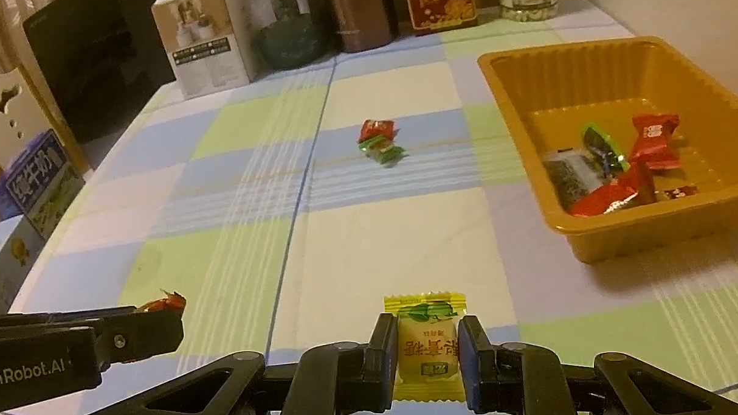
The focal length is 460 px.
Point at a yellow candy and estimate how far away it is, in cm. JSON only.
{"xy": [427, 347], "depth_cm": 13.0}
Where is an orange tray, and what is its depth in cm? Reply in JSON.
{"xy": [733, 216], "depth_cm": 27.6}
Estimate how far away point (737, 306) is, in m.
0.251
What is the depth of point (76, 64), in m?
0.787
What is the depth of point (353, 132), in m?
0.500
